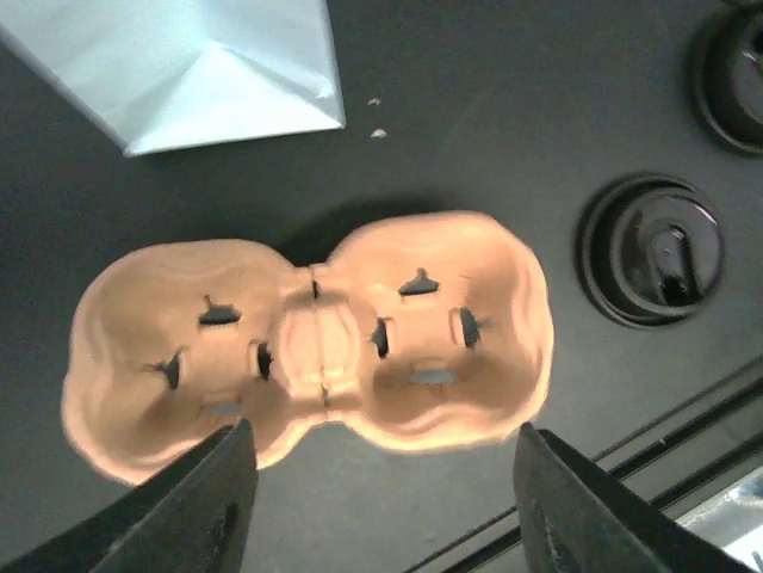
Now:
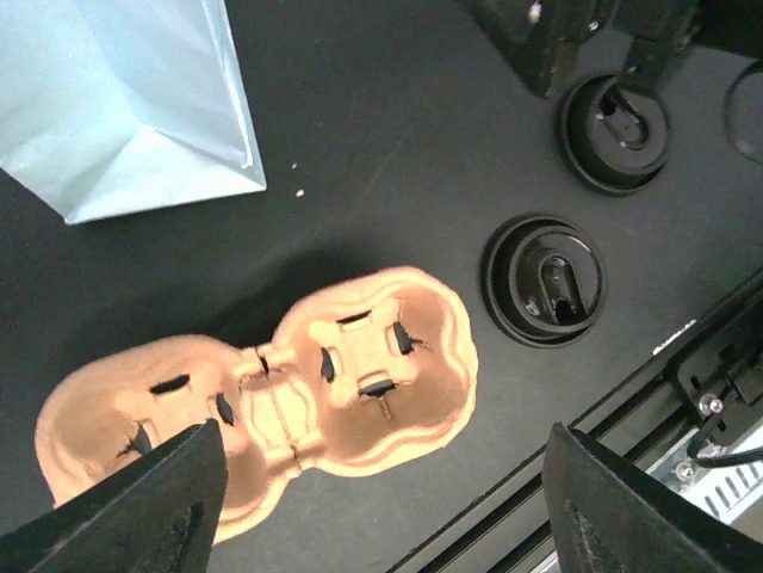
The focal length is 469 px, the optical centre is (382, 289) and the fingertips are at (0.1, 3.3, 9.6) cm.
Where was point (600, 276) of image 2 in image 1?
[722, 252]
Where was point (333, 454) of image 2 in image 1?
[367, 413]
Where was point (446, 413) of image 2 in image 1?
[510, 393]
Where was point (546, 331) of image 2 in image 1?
[648, 310]
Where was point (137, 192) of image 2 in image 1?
[205, 122]
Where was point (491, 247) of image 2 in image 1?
[593, 209]
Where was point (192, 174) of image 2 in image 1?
[264, 104]
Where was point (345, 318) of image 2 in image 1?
[408, 289]
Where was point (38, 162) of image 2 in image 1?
[100, 79]
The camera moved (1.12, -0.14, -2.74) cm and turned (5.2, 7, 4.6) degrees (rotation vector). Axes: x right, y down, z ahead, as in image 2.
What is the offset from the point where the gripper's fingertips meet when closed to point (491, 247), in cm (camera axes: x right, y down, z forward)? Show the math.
In image 1: (593, 209)
Lens distortion: small
Without the rotation = (593, 209) rotated by (-5.2, -7, -4.6) degrees = (520, 241)
Shift in x = 520 - 491 = 29 px
Pixels from centre = 520 - 382 = 138 px
Depth = (focal length × move right - pixels from centre × move ahead) / shift = (469 × 1.12 - 138 × (-2.74)) / 29 = (525.28 - (-378.12)) / 29 = 903.4 / 29 = 31.2 cm
Right of the camera = (x - centre x) × depth / focal length = (491 - 382) × 31.2 / 469 = 7.3 cm
Down from the camera = (y - centre y) × depth / focal length = (247 - 289) × 31.2 / 469 = -2.8 cm
Offset = (right, down, depth) - fingertips = (7.3, -2.8, 31.2) - (0.1, 3.3, 9.6) = (7.2, -6.1, 21.6) cm
Is that point where the fingertips would close? no
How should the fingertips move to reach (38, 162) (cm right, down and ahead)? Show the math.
In image 1: (100, 79)
Lens distortion: small
Without the rotation = (100, 79) rotated by (-5.2, -7, -4.6) degrees = (12, 139)
Shift in x = 12 - 38 = -26 px
Pixels from centre = 12 - 382 = -370 px
Depth = (focal length × move right - pixels from centre × move ahead) / shift = (469 × 1.12 - (-370) × (-2.74)) / (-26) = (525.28 - 1013.8) / (-26) = -488.52 / (-26) = 18.8 cm
Right of the camera ≈ -14.0 cm
Down from the camera ≈ -5.1 cm
Offset = (right, down, depth) - fingertips = (-14.0, -5.1, 18.8) - (0.1, 3.3, 9.6) = (-14.1, -8.4, 9.2) cm
Is that point where the fingertips would close? no
